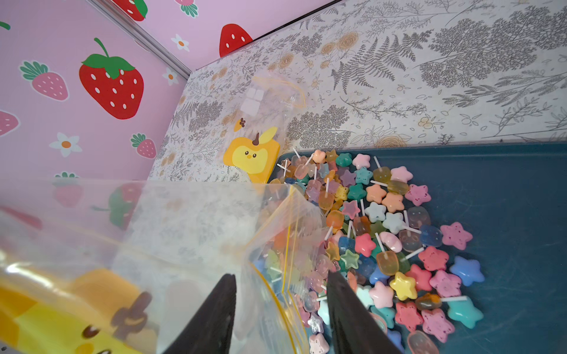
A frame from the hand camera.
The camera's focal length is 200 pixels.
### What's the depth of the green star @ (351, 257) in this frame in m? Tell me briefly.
About 0.234 m from the camera.

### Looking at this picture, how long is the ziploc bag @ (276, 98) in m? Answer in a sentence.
That's around 0.219 m.

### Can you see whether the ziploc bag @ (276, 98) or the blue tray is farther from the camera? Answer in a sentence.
The ziploc bag, it's more distant.

